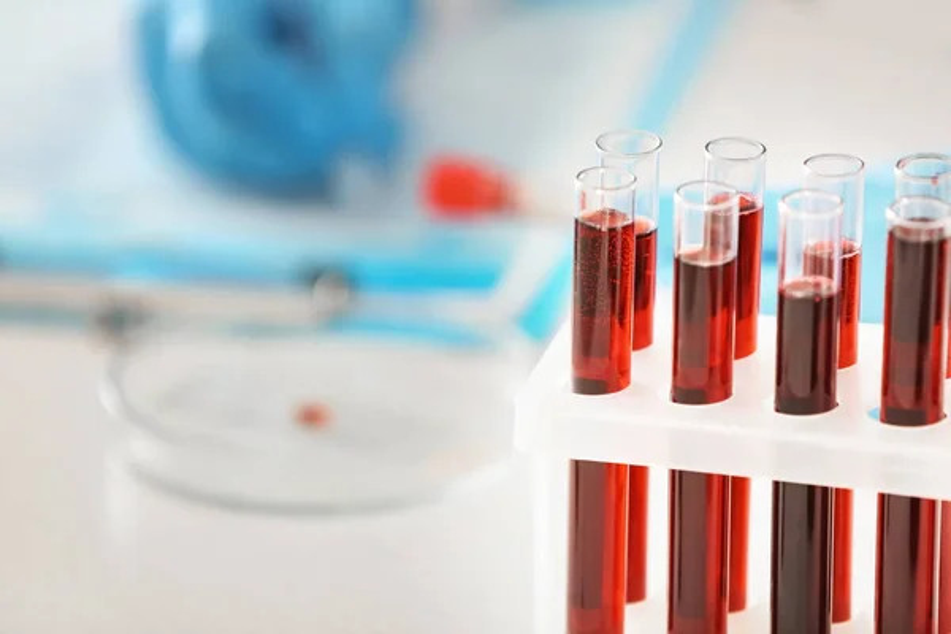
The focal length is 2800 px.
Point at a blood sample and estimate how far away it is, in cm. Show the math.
Location: (647, 210)
Endpoints: (637, 130), (637, 599)
Apparent span = 599 − 130 = 469 px
Real span ≈ 9.3 cm
Distance from the camera = focal length × real span / apparent span = 2800 × 9.3 / 469 = 55.5 cm
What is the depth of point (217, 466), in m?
0.733
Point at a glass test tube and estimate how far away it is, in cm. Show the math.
Location: (748, 265)
Endpoints: (739, 607), (744, 141)
Apparent span = √((744 − 739)² + (607 − 141)²) = 466 px
Real span ≈ 9.1 cm
Distance from the camera = focal length × real span / apparent span = 2800 × 9.1 / 466 = 54.7 cm
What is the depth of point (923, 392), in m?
0.521
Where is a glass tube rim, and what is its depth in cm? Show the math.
Location: (736, 140)
Endpoints: (704, 148), (766, 149)
Apparent span = √((766 − 704)² + (149 − 148)²) = 62 px
Real span ≈ 1.2 cm
Distance from the camera = focal length × real span / apparent span = 2800 × 1.2 / 62 = 54.2 cm
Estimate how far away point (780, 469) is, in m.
0.524
